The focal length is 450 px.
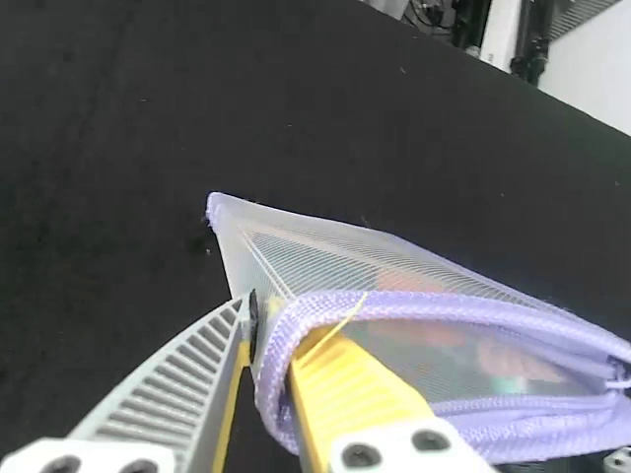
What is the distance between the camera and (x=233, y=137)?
31.2cm

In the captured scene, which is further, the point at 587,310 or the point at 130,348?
the point at 587,310

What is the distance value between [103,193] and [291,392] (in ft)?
0.753

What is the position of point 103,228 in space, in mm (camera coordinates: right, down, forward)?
(-127, -2, 284)

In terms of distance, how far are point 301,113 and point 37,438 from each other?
26.5cm

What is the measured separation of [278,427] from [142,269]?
201 millimetres

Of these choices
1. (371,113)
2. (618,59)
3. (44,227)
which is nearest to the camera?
(44,227)

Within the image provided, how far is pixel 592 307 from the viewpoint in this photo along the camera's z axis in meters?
0.370

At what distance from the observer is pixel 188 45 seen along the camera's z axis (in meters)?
0.312

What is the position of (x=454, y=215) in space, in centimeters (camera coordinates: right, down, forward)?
(11.6, -1.2, 34.9)

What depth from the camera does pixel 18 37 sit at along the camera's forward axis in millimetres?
285

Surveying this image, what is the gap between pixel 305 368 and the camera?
0.333ft

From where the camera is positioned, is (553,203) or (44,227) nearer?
(44,227)

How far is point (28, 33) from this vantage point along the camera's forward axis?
11.28 inches

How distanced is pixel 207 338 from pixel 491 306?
7.9 centimetres

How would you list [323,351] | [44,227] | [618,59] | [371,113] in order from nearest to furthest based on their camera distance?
[323,351] → [44,227] → [371,113] → [618,59]

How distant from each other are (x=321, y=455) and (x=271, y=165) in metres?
0.256

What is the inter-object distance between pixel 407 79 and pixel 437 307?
0.275 meters

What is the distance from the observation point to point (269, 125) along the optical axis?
32.0 cm

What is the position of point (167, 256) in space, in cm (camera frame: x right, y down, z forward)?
(-8.9, 1.7, 29.1)

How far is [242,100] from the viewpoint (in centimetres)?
31.7

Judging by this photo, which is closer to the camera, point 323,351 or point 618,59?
point 323,351

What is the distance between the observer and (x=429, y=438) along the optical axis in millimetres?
77
